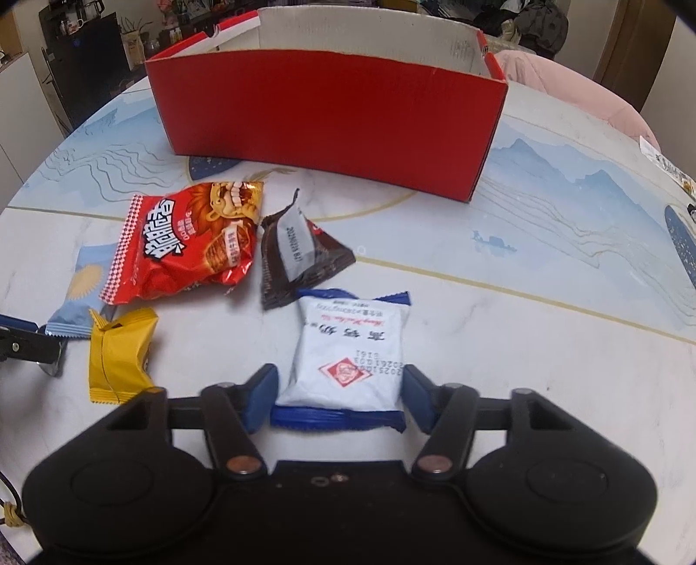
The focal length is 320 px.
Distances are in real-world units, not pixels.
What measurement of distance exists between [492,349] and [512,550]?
0.512ft

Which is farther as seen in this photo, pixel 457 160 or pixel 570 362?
pixel 457 160

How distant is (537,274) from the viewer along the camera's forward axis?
0.205 metres

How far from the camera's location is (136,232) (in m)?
0.193

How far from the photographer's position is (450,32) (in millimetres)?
261

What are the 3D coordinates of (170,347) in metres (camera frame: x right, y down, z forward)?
(-0.102, 0.030, 0.173)

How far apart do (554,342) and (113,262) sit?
0.982 feet

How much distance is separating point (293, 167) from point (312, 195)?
0.041 m

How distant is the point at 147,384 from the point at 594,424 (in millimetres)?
268

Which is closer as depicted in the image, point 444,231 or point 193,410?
point 193,410

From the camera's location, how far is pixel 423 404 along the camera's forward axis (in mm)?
107

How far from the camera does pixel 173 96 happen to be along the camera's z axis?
0.207 m

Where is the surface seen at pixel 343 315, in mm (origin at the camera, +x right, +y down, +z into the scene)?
(1, 10, 168)

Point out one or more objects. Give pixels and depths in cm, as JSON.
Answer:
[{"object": "dark brown packet", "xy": [299, 257], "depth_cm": 17.3}, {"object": "red box", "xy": [330, 117], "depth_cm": 20.3}, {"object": "white packet", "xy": [348, 361], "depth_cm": 14.8}]

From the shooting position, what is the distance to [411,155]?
0.214 meters

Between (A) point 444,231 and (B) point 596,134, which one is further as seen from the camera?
(B) point 596,134

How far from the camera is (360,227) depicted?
0.222m

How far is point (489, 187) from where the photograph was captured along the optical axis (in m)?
0.251
